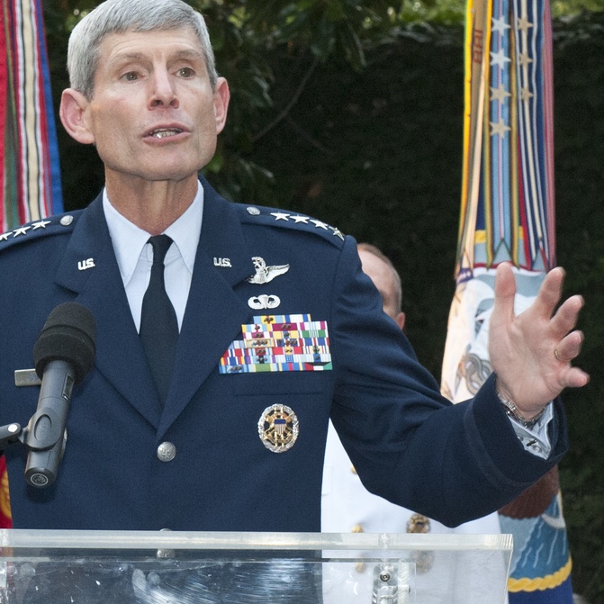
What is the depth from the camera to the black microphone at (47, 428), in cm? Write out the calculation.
Opposite edges: (68, 302), (45, 487)
Actual size across the line of sight ≈ 20.5 cm
Size in pixels = √((68 - 45)² + (487 - 302)²) = 186 px
Focal length ≈ 3300 px
Depth = focal length · actual size / size in pixels = 3300 · 20.5 / 186 = 363.7 cm
